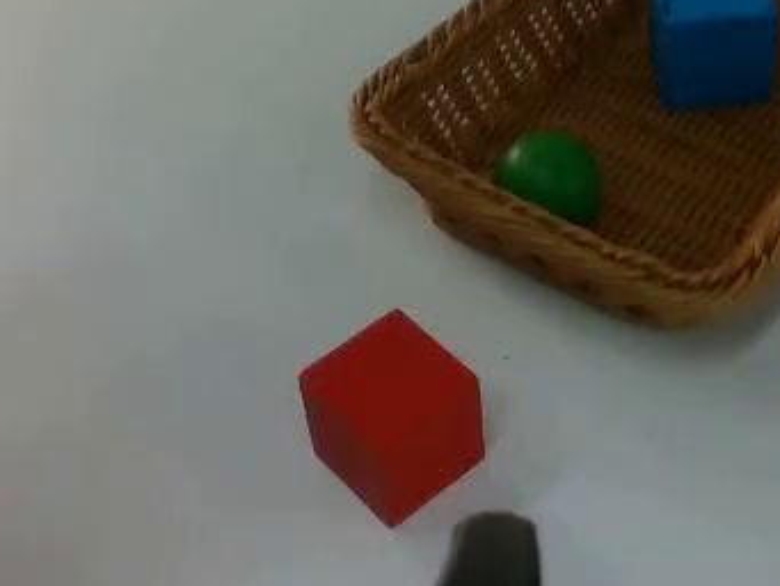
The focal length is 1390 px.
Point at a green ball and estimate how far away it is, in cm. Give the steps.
Position in the image: (550, 170)
Edge pixels: (511, 149), (597, 192)
Apparent size = sqrt((597 - 511)**2 + (192 - 149)**2) = 96 px
True size ~ 3.9 cm
Distance from the camera = focal length * true size / apparent size = 1390 * 3.9 / 96 = 56.5 cm
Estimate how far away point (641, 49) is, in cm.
67.6
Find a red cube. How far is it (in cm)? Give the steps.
Position in the image: (392, 401)
Edge pixels: (343, 347), (449, 484)
Apparent size = sqrt((449 - 343)**2 + (484 - 347)**2) = 173 px
True size ~ 6.4 cm
Distance from the camera = focal length * true size / apparent size = 1390 * 6.4 / 173 = 51.4 cm
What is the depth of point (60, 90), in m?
0.700
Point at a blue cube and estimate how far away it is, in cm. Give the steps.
Position in the image: (712, 12)
Edge pixels: (650, 30), (778, 30)
Apparent size = 778 - 650 = 128 px
True size ~ 5.6 cm
Distance from the camera = focal length * true size / apparent size = 1390 * 5.6 / 128 = 60.8 cm
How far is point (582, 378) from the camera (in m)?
0.553
